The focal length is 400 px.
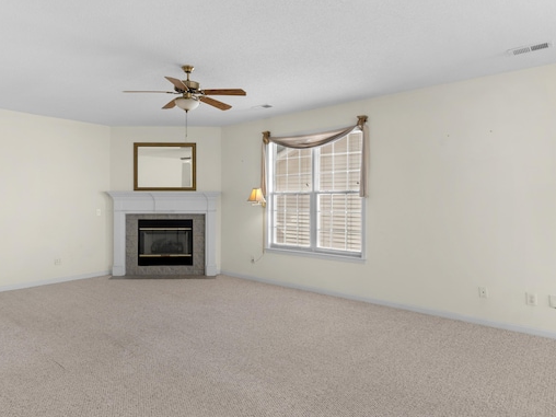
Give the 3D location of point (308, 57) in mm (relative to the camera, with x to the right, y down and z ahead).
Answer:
(275, -1406, 3731)

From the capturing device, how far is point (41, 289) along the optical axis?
5.71 m

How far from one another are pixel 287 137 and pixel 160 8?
3526 millimetres

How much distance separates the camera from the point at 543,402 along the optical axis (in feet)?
8.98

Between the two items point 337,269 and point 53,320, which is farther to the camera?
point 337,269

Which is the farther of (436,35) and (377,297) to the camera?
(377,297)

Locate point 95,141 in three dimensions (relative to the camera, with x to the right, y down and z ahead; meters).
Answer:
(-3.14, -1.15, 6.72)

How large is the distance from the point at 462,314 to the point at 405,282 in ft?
2.30

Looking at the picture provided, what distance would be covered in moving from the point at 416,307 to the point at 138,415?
11.6ft

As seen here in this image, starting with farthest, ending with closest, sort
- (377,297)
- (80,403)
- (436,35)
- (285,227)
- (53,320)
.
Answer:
(285,227) → (377,297) → (53,320) → (436,35) → (80,403)

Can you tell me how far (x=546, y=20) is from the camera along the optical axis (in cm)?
304

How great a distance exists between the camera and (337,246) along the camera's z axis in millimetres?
5684

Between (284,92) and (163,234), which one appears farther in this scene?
(163,234)

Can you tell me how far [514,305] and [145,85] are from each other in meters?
4.65

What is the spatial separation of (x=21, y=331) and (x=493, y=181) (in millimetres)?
5117

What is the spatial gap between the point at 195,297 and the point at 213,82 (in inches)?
112

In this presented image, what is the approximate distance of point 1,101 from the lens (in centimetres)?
511

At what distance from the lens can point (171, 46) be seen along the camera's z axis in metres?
3.37

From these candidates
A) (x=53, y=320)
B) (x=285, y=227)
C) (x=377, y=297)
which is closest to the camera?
(x=53, y=320)

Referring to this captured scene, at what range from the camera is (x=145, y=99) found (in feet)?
16.6

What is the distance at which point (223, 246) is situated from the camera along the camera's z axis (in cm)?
708

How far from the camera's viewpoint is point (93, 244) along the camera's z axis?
22.1 feet

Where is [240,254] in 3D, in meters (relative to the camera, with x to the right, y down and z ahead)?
(-0.65, 0.79, 6.81)
